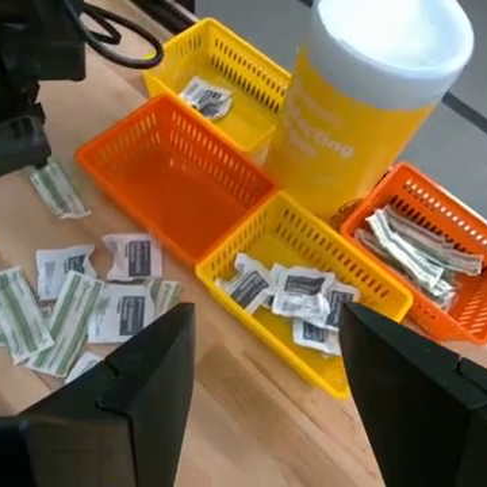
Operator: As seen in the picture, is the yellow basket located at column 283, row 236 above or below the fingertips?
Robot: above
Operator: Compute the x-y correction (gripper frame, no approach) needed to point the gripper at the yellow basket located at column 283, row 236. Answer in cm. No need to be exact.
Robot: 4 cm to the right, then 9 cm down
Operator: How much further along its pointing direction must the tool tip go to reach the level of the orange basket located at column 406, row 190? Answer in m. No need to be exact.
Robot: 0.34 m
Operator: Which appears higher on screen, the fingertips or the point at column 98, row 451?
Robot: the fingertips
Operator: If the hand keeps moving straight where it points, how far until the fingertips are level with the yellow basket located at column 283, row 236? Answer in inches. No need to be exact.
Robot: 12 in
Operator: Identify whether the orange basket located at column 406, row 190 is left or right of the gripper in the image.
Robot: right
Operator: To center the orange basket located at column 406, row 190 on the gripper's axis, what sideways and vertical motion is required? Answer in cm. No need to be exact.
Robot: 16 cm to the right, then 5 cm down
